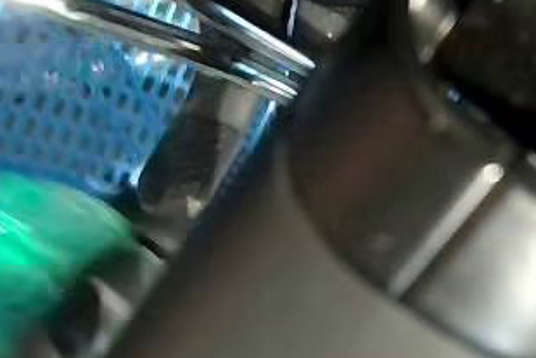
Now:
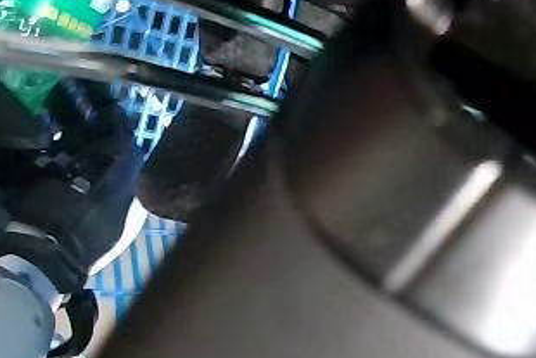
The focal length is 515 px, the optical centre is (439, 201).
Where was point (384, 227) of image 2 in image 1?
moved
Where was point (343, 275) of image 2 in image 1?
moved
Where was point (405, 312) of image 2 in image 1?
moved
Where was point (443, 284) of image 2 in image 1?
moved
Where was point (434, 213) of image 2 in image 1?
moved
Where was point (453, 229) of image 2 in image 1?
moved
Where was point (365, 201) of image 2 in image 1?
moved
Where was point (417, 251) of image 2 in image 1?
moved
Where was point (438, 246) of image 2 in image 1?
moved
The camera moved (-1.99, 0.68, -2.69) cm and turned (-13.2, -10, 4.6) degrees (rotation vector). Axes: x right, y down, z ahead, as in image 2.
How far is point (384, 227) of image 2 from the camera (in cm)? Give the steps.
In image 1: it moved, so can't triangulate
Depth ≈ 4.8 cm
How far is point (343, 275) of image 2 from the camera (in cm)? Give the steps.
In image 1: it moved, so can't triangulate
Depth ≈ 4.9 cm
